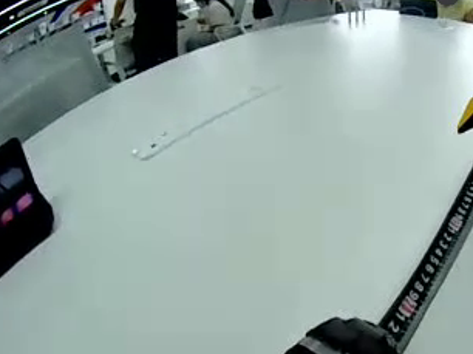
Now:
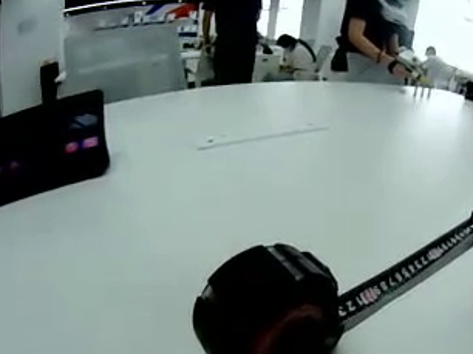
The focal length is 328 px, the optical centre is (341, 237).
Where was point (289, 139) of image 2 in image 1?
[238, 114]
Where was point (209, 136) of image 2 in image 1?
[148, 139]
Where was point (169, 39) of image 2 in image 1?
[78, 40]
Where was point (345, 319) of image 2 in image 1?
[396, 346]
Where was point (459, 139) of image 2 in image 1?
[416, 62]
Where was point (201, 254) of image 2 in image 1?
[196, 309]
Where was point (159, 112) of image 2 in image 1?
[88, 126]
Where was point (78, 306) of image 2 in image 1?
out of view
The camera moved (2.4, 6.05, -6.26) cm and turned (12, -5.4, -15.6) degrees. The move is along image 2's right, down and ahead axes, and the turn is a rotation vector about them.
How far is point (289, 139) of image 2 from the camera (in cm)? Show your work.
Match in image 1: (238, 114)
Lens distortion: too large to triangulate
Estimated depth ≈ 60.9 cm
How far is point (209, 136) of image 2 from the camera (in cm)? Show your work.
Match in image 1: (148, 139)
Lens distortion: too large to triangulate
Estimated depth ≈ 58.2 cm
